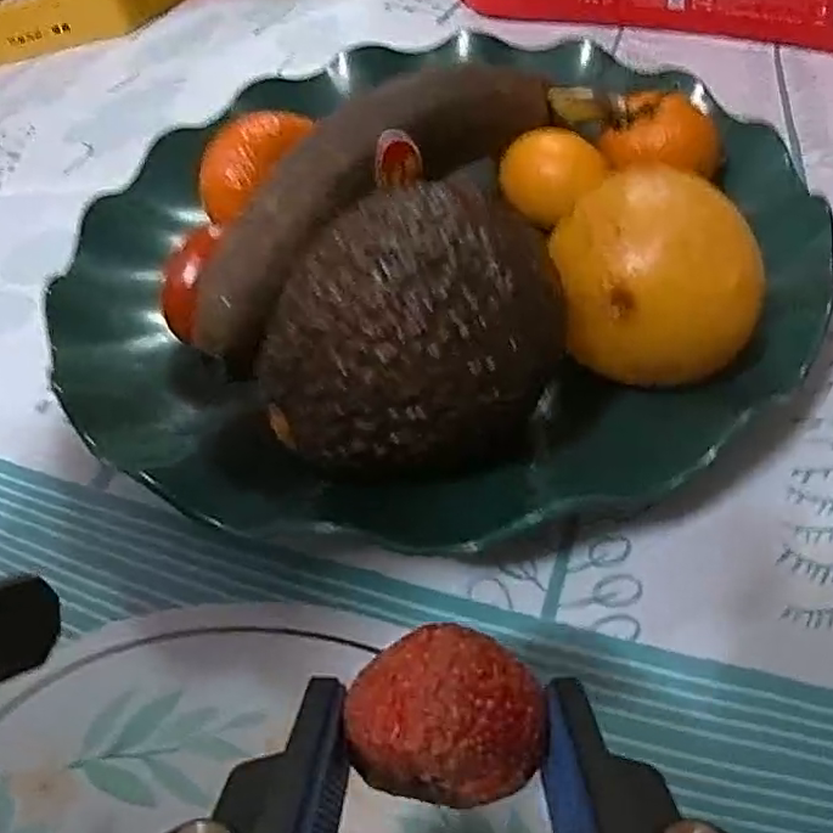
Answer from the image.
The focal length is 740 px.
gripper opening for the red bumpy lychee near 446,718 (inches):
1.2
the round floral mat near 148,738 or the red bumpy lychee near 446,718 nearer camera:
red bumpy lychee
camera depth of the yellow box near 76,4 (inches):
15.9
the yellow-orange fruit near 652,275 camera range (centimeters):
14.9
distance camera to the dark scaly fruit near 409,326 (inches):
5.4
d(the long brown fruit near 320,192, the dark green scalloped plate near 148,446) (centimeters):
7.6
